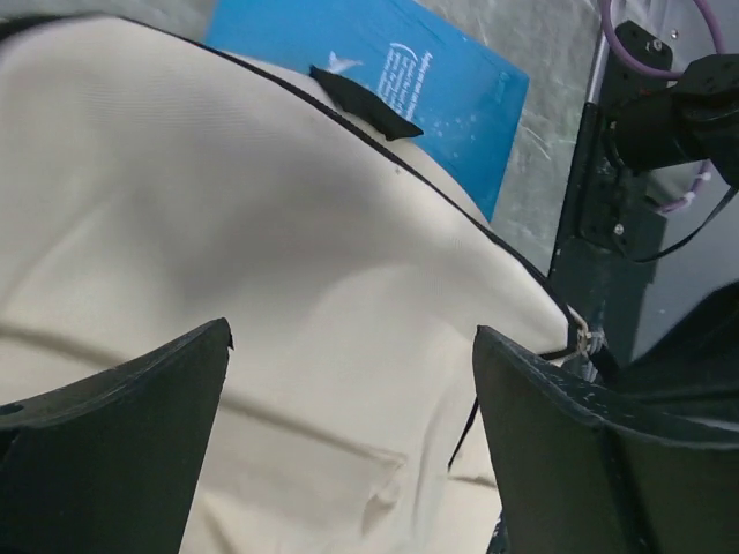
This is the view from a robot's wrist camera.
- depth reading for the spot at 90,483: 7.5 cm
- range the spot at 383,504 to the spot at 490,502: 8.7 cm
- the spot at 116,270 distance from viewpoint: 20.5 cm
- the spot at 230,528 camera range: 21.9 cm
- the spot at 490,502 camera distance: 30.2 cm
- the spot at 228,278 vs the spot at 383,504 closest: The spot at 228,278
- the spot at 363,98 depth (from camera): 26.1 cm
